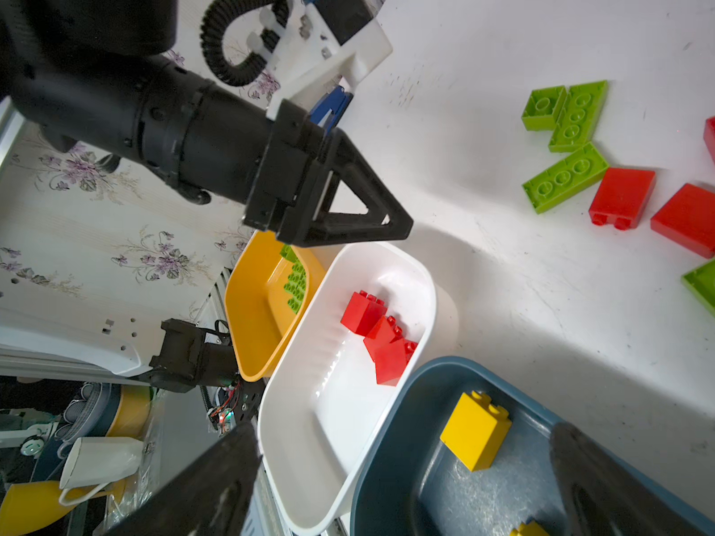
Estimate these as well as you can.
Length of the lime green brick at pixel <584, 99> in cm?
About 7.2 centimetres

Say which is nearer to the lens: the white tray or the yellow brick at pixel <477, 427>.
The yellow brick

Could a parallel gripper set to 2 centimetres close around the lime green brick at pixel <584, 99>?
No

